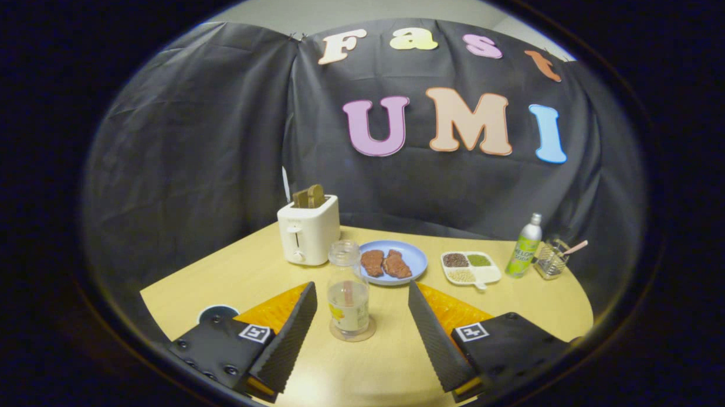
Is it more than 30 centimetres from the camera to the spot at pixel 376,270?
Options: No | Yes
Yes

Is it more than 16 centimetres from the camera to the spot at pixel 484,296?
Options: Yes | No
Yes

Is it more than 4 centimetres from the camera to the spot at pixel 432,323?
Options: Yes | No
Yes

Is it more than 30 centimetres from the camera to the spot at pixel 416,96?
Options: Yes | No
Yes

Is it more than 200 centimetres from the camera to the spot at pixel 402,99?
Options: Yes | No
No

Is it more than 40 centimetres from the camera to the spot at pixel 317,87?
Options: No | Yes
Yes

